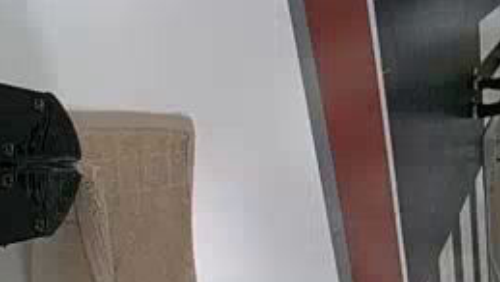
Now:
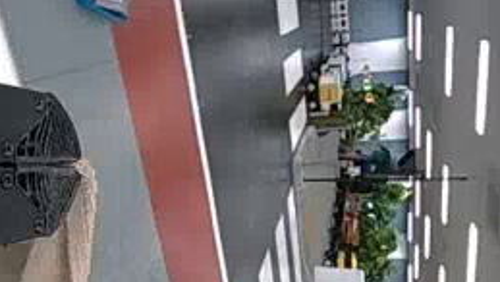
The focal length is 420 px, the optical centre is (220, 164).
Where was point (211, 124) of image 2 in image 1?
[395, 92]
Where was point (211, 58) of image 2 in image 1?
[397, 22]
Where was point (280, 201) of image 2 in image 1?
[467, 183]
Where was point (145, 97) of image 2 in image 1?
[331, 63]
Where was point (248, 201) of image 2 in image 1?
[430, 178]
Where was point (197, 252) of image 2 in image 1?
[376, 225]
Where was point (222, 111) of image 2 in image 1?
[407, 78]
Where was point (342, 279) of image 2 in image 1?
out of view
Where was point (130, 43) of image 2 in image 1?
[318, 8]
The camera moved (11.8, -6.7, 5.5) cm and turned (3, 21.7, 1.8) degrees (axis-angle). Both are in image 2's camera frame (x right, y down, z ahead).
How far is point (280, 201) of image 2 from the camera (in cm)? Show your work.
In image 1: (467, 183)
Lens distortion: small
Without the rotation = (467, 183) rotated by (-3, -21.7, -1.8) degrees = (286, 197)
Parallax in x = 286 - 280 = 6 px, too small to triangulate
Depth by eye: about 580.7 cm
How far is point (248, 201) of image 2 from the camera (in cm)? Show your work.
In image 1: (430, 178)
Lens distortion: small
Without the rotation = (430, 178) rotated by (-3, -21.7, -1.8) degrees = (257, 194)
Parallax in x = 257 - 248 = 9 px, too small to triangulate
Depth by eye: about 424.8 cm
